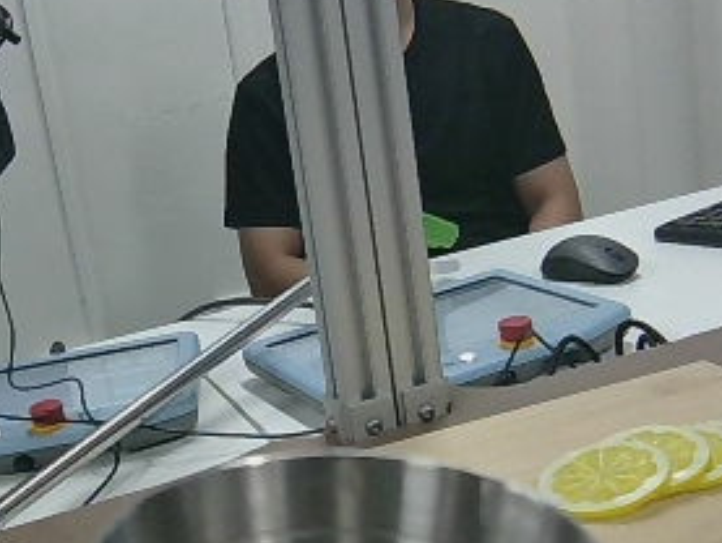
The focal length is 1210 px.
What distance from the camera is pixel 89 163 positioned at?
2525 millimetres

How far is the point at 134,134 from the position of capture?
8.373ft

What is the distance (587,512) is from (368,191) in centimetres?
21.2

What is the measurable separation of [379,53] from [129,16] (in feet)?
6.468

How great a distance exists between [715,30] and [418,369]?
2.151m

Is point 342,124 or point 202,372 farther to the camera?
point 202,372

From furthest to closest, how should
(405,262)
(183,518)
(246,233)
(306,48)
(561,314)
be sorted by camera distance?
(246,233)
(561,314)
(405,262)
(306,48)
(183,518)

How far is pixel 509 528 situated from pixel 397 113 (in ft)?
1.573

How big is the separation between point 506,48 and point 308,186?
121.3 cm

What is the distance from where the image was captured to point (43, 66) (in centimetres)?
245.0

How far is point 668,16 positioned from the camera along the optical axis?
8.952 ft

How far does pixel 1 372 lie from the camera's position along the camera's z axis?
116.2 centimetres

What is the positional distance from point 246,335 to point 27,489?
10.55 inches

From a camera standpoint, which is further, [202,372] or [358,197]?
[202,372]

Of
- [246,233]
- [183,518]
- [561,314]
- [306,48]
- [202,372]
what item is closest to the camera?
[183,518]

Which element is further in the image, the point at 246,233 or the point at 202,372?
the point at 246,233

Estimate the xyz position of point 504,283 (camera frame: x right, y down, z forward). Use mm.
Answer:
(142, 12, 1233)

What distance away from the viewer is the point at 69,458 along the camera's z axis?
909mm

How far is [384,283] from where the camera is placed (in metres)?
0.664

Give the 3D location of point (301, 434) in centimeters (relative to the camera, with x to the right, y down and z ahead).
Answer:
(-5.0, 13.5, 100.2)

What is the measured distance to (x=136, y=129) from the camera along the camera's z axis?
8.373ft

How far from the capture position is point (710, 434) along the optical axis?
578 mm

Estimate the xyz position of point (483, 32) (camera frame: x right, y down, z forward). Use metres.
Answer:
(0.175, -0.345, 1.801)
